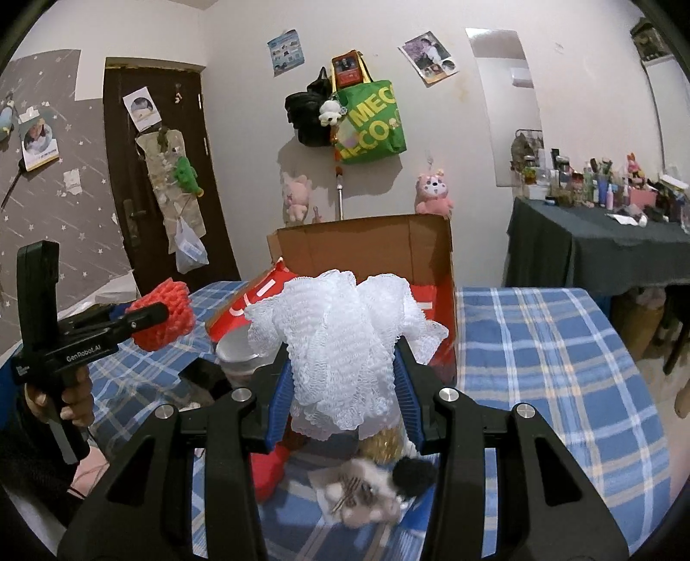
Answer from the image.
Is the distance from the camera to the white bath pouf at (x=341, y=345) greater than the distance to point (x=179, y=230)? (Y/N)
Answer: N
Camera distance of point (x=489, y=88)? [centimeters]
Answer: approximately 91.3cm
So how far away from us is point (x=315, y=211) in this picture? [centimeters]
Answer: approximately 150.1cm
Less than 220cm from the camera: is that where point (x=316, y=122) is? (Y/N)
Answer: Y
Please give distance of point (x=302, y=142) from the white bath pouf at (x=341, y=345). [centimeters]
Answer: approximately 138.9cm
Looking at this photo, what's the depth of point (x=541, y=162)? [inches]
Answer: approximately 38.1in
